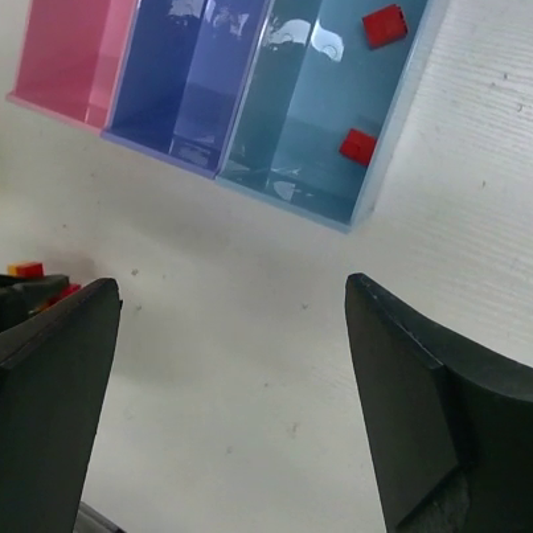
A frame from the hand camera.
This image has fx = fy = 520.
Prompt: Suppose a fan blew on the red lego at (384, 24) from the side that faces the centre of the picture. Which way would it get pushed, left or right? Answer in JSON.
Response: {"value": "right"}

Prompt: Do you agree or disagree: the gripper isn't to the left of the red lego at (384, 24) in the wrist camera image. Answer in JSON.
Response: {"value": "disagree"}

